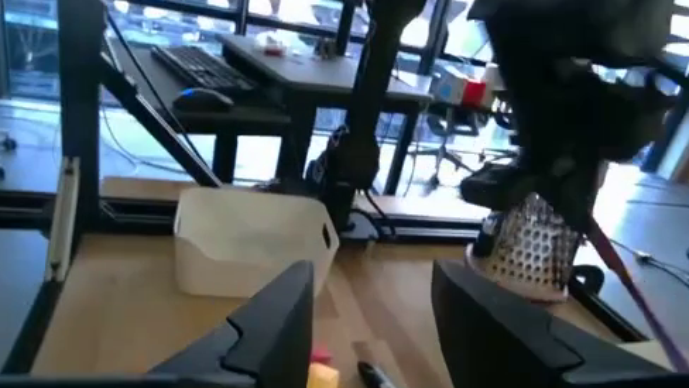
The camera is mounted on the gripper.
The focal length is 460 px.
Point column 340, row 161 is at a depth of 665 mm.
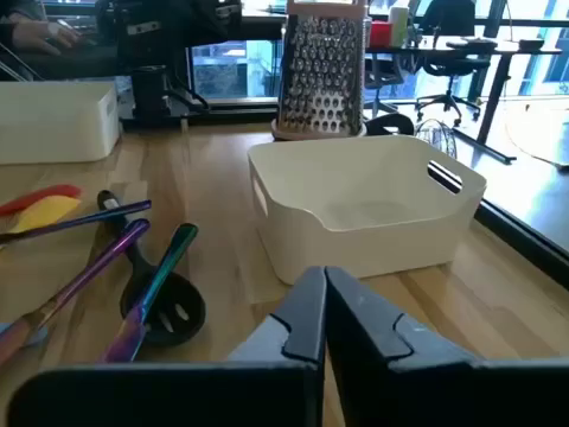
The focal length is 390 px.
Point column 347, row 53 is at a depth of 552 mm.
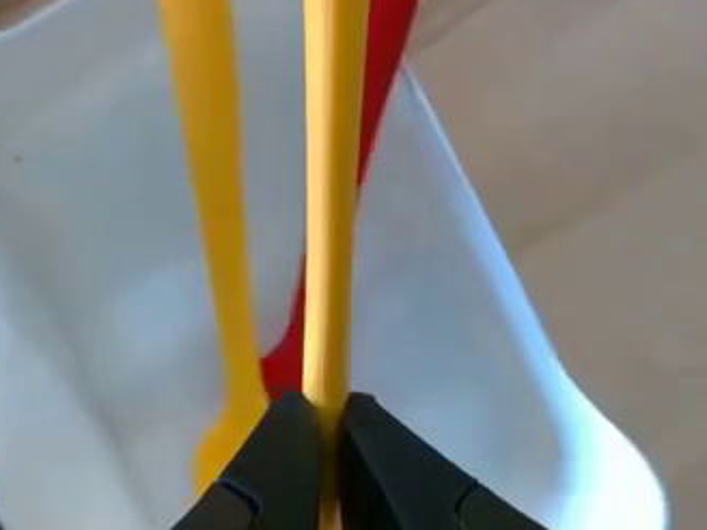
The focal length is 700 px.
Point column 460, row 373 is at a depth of 238 mm.
